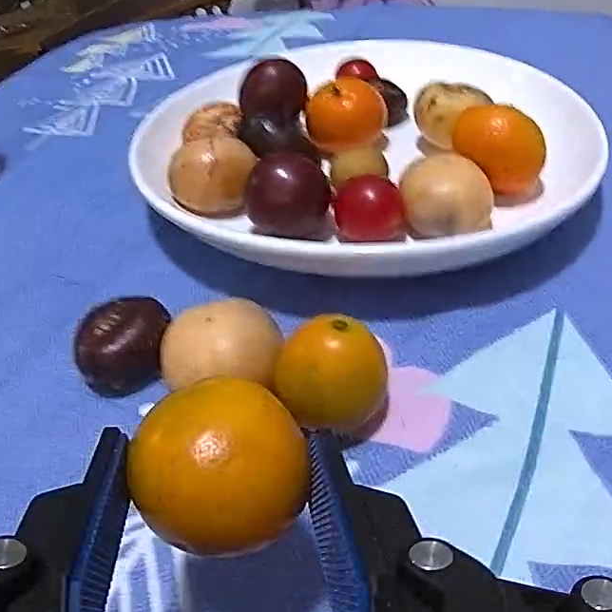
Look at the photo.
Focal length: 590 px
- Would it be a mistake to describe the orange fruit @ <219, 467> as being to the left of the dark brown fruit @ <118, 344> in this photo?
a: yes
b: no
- a: yes
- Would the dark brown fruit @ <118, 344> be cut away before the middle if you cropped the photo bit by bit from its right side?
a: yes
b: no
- b: no
